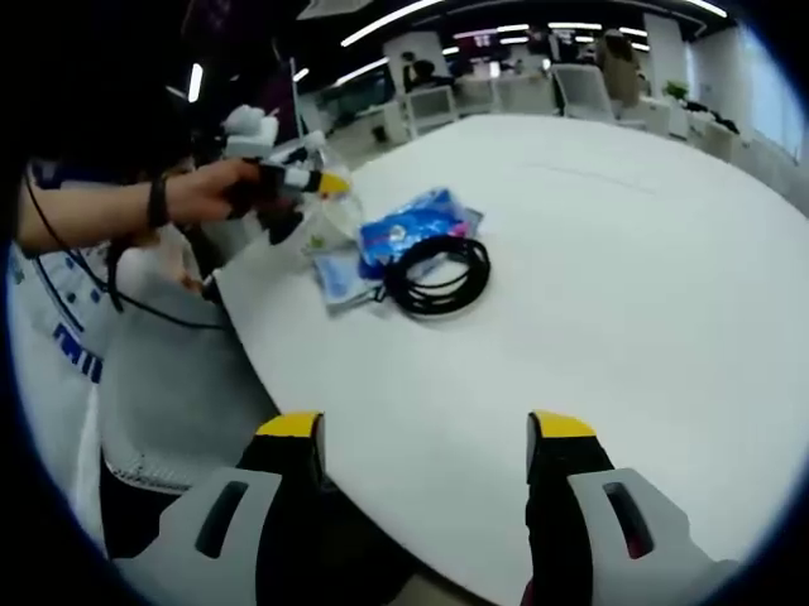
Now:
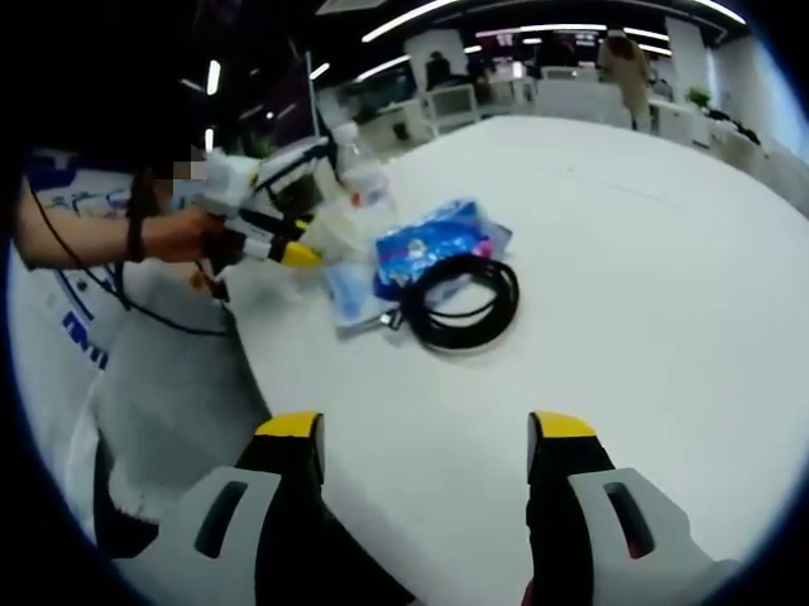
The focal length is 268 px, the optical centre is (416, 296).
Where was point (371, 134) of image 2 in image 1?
[349, 137]
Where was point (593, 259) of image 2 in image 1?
[559, 235]
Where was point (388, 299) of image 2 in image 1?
[373, 279]
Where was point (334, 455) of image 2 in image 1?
[327, 418]
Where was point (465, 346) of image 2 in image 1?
[442, 312]
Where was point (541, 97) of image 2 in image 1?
[518, 96]
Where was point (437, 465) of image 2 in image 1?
[424, 417]
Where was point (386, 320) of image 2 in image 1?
[371, 295]
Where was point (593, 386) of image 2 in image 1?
[563, 340]
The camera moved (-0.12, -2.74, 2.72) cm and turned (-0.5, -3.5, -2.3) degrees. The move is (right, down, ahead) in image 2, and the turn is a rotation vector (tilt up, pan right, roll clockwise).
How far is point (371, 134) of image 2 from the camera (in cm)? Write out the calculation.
In image 1: (349, 137)
Lens distortion: too large to triangulate
Estimated depth ~ 407.8 cm
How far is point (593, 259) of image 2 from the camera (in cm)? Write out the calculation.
In image 1: (559, 235)
Lens distortion: too large to triangulate
Estimated depth ~ 24.4 cm
